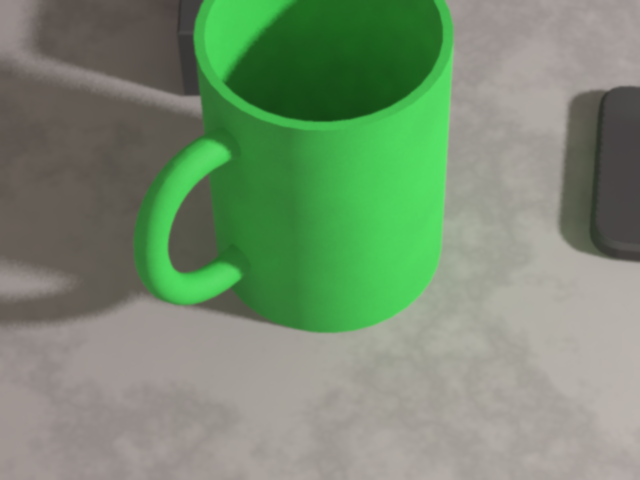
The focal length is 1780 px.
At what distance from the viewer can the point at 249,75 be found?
559 mm

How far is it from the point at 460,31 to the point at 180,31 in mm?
107

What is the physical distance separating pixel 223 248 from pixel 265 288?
0.020 m

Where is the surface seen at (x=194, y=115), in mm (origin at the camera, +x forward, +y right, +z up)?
(621, -44, 44)

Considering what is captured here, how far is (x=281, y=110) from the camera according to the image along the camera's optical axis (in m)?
0.582

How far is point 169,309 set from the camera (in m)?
0.572

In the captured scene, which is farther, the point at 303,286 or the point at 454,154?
the point at 454,154

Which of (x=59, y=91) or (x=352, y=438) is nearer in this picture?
(x=352, y=438)

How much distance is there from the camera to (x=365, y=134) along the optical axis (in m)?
0.490

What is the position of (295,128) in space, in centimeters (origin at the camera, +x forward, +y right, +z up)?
(48.7, -0.7, 3.1)

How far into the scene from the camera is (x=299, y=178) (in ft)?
1.653

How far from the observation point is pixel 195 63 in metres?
0.612

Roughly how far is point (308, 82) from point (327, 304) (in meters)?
0.075

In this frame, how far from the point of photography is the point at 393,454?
53.8 cm

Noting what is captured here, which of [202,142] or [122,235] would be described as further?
[122,235]

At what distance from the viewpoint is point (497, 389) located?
0.551m

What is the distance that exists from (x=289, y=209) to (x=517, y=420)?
0.099 meters
